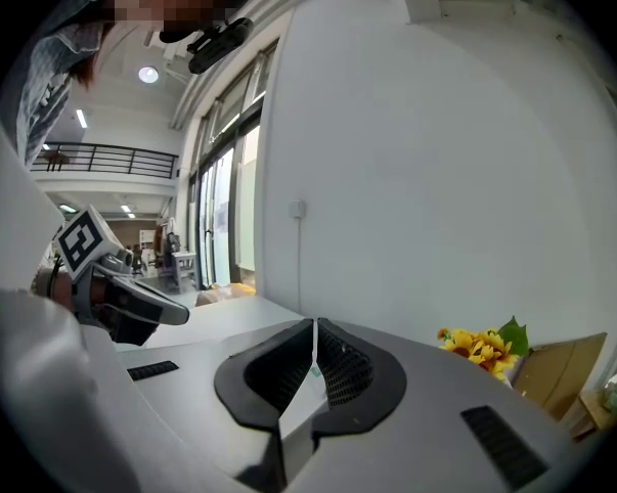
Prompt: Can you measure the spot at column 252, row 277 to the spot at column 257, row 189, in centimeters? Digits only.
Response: 107.5

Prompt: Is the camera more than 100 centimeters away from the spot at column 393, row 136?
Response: no

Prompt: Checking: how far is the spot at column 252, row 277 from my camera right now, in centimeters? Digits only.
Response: 169.8

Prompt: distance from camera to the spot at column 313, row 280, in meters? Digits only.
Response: 0.733

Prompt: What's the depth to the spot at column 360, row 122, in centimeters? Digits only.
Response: 54.6

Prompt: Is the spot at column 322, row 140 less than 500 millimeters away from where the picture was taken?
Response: no

